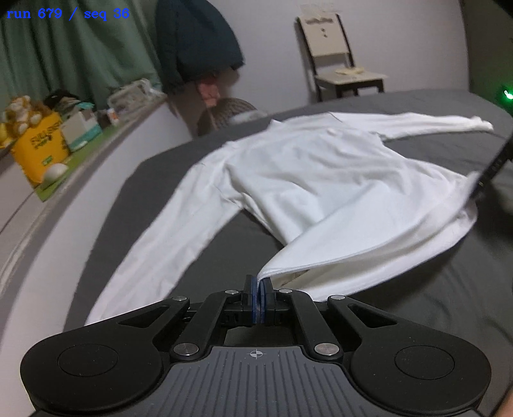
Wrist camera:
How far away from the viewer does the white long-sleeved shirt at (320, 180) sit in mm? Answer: Close to 397 mm.
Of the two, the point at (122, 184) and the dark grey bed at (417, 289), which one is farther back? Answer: I'd go with the point at (122, 184).
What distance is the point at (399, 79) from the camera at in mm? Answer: Around 1672 mm.
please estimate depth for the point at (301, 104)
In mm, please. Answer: That's 1834 mm.
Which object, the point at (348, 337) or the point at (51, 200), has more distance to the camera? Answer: The point at (51, 200) is farther.
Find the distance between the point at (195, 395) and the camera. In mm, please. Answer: Approximately 44 mm.
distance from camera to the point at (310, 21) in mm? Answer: The camera is 1332 mm from the point at (310, 21).
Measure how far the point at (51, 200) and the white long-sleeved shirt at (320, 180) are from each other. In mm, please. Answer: Just about 510 mm.
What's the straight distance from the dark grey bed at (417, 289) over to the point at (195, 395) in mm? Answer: About 259 mm apart.
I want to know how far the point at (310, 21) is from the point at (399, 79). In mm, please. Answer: It comes to 1010 mm.
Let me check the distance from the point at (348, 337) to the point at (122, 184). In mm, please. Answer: It comes to 759 mm.
